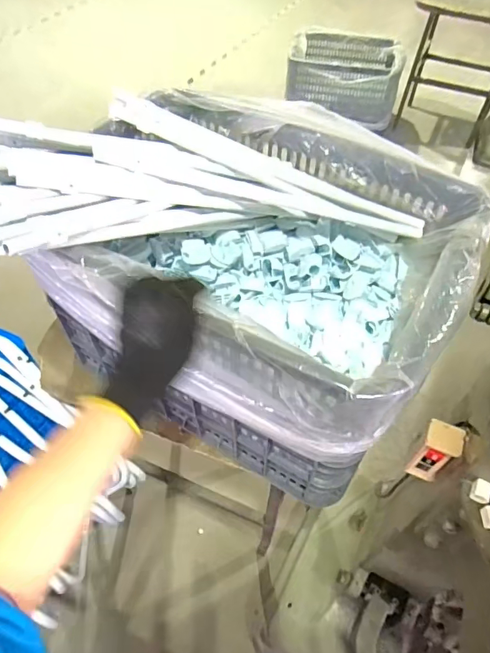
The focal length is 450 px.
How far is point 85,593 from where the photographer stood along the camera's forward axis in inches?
50.25

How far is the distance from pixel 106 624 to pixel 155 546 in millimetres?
230

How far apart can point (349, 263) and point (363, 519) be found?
2.950ft

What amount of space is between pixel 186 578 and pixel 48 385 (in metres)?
0.77

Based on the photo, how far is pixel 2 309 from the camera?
7.476ft

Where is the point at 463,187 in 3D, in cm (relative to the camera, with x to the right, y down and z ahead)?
(32.8, -20.8, 68.0)

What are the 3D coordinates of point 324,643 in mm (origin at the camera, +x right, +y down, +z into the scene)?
(204, 811, 1140)

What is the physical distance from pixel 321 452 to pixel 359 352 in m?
0.14

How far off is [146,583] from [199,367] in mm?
1032

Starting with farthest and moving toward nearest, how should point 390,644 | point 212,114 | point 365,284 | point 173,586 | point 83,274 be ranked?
point 173,586 > point 390,644 > point 212,114 > point 365,284 > point 83,274

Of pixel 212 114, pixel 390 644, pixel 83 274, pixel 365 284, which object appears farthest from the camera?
pixel 390 644

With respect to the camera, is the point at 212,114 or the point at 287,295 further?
the point at 212,114

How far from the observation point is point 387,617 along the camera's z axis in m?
1.10

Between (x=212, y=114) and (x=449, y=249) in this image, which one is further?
(x=212, y=114)

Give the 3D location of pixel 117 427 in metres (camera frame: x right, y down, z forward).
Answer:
(-0.109, 0.087, 0.391)

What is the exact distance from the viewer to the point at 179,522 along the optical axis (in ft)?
4.64

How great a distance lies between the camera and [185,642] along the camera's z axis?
3.972 ft

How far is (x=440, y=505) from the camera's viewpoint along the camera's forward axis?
654mm

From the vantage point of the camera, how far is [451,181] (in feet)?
2.24

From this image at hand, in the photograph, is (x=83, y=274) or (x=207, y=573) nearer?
(x=83, y=274)

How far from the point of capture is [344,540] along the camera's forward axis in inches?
50.00

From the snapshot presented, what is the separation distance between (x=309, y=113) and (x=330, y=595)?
1.16m

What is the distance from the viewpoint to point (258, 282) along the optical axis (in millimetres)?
782
